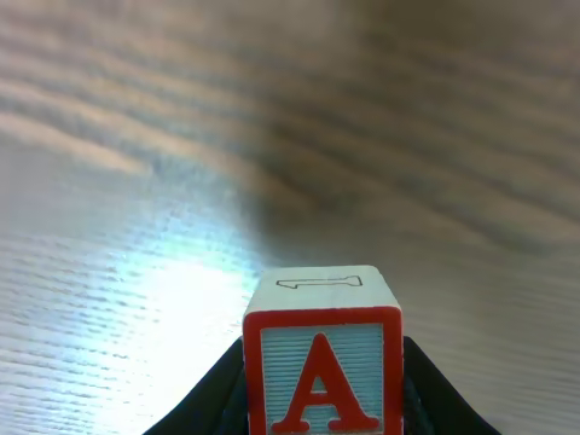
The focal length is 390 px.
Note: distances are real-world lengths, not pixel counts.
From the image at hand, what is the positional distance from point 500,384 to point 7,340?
0.653 ft

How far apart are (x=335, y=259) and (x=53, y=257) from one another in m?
0.10

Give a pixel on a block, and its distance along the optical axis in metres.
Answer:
(323, 361), 0.072 metres

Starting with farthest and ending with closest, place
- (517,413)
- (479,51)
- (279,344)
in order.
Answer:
(517,413) > (479,51) > (279,344)

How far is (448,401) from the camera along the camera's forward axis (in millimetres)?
61

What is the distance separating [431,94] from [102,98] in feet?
0.39

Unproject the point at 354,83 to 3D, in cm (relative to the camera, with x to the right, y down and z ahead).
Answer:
(2.4, -4.9, 14.3)

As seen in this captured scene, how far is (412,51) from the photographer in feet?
0.47

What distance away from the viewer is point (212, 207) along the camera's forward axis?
0.489 feet

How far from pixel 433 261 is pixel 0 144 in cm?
16.4

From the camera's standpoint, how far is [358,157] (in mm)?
147

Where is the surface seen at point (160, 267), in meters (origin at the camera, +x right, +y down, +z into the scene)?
(-0.048, 0.019, 0.152)

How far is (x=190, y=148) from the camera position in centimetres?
14.6

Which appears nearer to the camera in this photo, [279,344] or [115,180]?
[279,344]

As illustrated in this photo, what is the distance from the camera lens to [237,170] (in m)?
0.15

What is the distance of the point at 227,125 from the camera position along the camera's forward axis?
0.14 meters

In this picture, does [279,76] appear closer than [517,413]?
Yes

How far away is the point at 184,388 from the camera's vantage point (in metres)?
0.16
